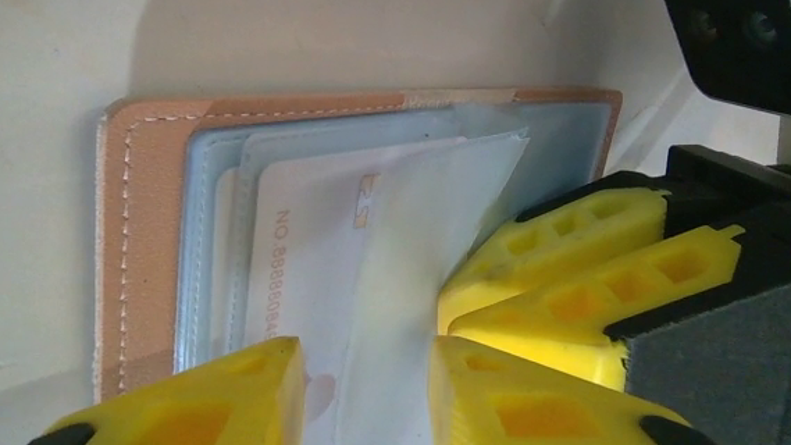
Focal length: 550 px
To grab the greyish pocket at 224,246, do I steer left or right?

Left.

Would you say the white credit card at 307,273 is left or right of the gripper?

Left.

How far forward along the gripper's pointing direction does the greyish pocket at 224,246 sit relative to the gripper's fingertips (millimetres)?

~13 millimetres.

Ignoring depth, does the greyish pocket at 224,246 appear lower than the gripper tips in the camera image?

No.

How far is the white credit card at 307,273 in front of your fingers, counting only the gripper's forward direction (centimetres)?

~2.3 centimetres.

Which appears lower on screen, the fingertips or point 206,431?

Point 206,431.

